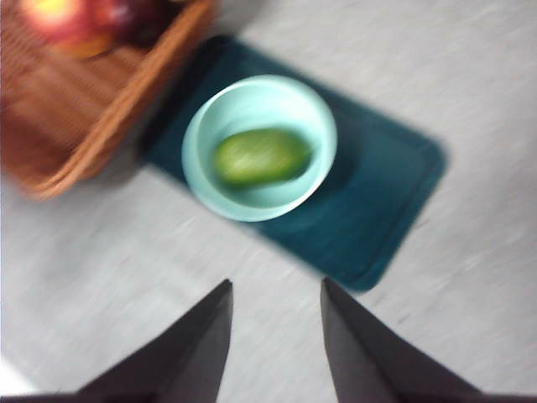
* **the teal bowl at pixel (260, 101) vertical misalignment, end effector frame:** Up 32mm
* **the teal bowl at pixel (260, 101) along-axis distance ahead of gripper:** 244mm
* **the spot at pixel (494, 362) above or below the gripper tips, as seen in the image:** Below
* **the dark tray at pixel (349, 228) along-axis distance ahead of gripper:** 202mm
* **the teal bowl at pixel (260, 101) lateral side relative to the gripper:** Left
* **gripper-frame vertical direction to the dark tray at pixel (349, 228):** Down
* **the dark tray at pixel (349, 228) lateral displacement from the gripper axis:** Right 66mm
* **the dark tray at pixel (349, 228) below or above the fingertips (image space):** Above
